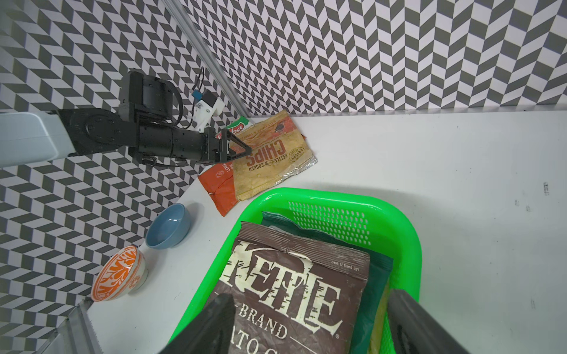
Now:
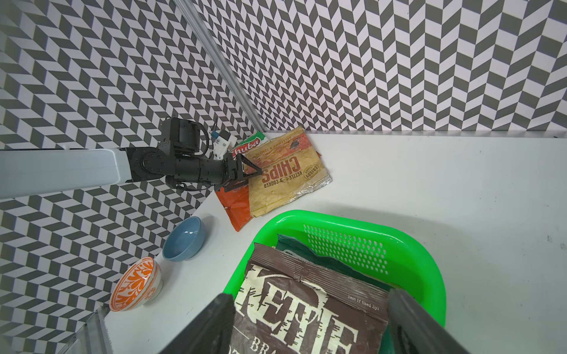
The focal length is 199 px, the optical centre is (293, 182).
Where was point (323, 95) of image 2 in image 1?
[307, 75]
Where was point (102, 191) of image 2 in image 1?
[75, 180]
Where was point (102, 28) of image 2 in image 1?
out of view
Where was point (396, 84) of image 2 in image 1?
[378, 62]
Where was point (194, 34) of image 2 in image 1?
[169, 10]
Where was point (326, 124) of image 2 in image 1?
[311, 106]
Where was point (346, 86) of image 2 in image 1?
[329, 65]
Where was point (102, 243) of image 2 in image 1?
[79, 235]
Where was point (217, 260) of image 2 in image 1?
[204, 245]
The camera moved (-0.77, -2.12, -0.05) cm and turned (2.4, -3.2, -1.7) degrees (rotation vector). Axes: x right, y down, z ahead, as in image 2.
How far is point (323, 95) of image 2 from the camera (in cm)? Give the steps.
Match in image 1: (307, 75)
Lens distortion: small, but non-square pixels can throw off triangulation
Depth ≈ 55.6 cm
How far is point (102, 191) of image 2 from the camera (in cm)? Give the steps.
Match in image 1: (75, 180)
Lens distortion: small
With the camera's turn undone = (75, 180) rotated by (-2.4, 3.2, 1.7) degrees = (98, 182)
Disparity in y = 182 - 191 = -9 px, too small to triangulate
Depth ≈ 52.2 cm
